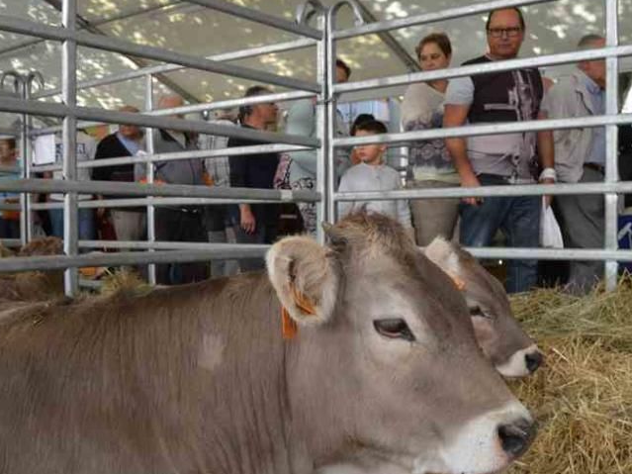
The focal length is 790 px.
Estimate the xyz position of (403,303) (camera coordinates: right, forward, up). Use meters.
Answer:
(0.27, 2.45, -0.21)

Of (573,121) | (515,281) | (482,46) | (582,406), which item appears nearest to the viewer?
(582,406)

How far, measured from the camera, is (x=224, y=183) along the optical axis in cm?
838

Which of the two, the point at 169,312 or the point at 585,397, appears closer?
the point at 169,312

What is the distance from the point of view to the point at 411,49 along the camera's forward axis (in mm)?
10503

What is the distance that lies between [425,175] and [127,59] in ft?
23.7

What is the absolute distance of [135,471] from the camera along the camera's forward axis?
246 centimetres

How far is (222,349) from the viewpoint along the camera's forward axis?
2700mm

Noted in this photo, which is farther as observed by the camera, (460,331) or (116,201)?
(116,201)

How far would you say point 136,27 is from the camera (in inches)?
445

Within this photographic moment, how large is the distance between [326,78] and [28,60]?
885cm

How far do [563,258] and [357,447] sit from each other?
8.77ft

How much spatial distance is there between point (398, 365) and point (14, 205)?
6745mm

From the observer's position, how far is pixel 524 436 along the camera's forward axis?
2.19m

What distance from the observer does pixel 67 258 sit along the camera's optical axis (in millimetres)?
3857

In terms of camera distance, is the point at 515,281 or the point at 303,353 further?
the point at 515,281

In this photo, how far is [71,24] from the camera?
4.16m

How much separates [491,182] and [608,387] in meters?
2.50

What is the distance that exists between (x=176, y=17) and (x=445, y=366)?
31.1 ft

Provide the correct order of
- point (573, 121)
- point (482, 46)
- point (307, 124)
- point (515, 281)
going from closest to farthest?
1. point (573, 121)
2. point (515, 281)
3. point (307, 124)
4. point (482, 46)

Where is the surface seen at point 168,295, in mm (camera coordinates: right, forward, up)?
(-533, 2904, -213)

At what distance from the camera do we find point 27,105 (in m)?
3.67

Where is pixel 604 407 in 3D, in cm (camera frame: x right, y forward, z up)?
(121, 321, -71)
